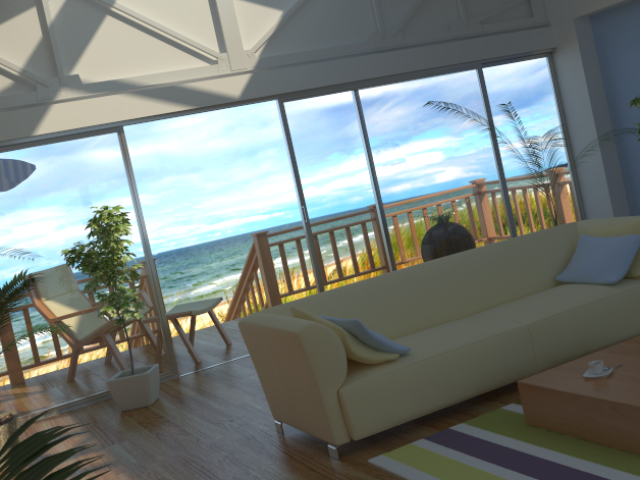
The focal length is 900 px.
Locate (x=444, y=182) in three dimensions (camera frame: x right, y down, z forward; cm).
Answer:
(112, -51, 805)

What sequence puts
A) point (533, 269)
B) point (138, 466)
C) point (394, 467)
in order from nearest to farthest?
point (394, 467), point (138, 466), point (533, 269)

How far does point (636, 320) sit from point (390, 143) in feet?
11.3

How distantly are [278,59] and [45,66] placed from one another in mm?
1828

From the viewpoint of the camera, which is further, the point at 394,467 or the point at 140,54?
the point at 140,54

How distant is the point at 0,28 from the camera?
661cm

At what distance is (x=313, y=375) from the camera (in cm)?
416

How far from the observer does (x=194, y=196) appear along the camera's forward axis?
1384cm

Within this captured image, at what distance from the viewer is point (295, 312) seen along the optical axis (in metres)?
4.64

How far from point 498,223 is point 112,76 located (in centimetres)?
367

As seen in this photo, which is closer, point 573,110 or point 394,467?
point 394,467

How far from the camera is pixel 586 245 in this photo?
5.33 metres

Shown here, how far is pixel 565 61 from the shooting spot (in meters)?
8.45

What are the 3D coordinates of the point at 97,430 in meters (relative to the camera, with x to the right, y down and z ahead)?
(-1.41, 1.21, 5.90)

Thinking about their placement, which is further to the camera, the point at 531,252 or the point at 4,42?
the point at 4,42

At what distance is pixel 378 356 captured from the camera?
430cm

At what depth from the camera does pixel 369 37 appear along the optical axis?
781 cm

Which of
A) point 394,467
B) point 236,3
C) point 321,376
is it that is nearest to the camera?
point 394,467

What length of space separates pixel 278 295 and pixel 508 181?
2707 mm

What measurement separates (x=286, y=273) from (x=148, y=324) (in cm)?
277

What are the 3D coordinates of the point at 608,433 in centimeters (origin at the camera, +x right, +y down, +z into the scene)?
(113, 76, 353)

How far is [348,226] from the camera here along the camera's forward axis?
302 inches

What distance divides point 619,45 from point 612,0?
0.49 meters
